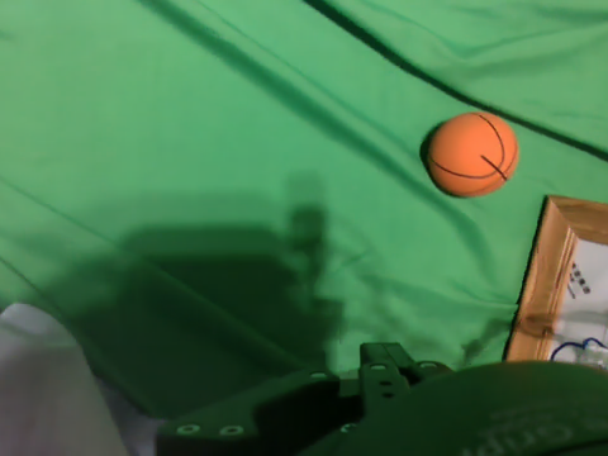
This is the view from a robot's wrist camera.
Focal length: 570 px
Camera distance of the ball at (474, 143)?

Roughly 38.6 cm

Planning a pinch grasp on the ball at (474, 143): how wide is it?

Roughly 5.9 cm

